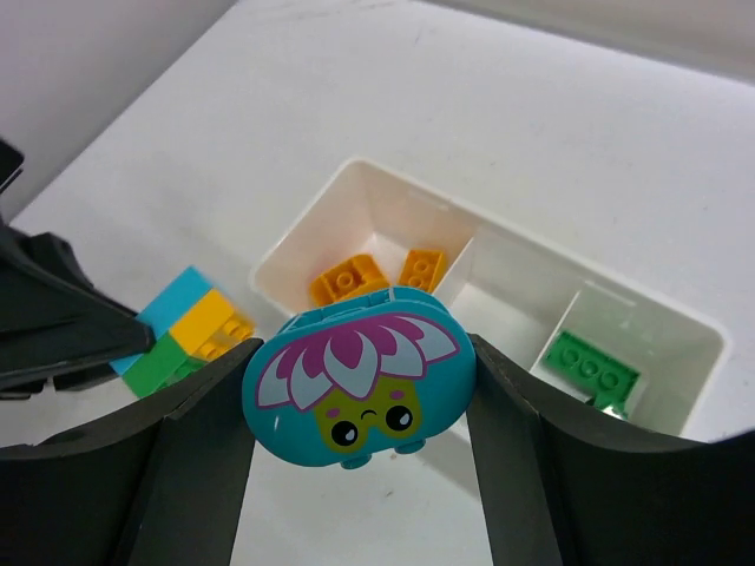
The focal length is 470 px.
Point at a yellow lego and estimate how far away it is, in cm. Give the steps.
Pixel: (355, 277)
Endpoints: (310, 291), (379, 268)
Size in pixels = √((379 − 310)² + (291 − 268)²) = 73 px
Physical size ≈ 6.1 cm
Depth = focal length × physical size ÷ size in pixels = 470 × 6.1 ÷ 73 = 39.3 cm
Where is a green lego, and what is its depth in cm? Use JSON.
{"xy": [578, 360], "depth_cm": 35.4}
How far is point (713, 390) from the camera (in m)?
0.345
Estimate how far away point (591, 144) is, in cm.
45.8
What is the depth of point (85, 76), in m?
0.614
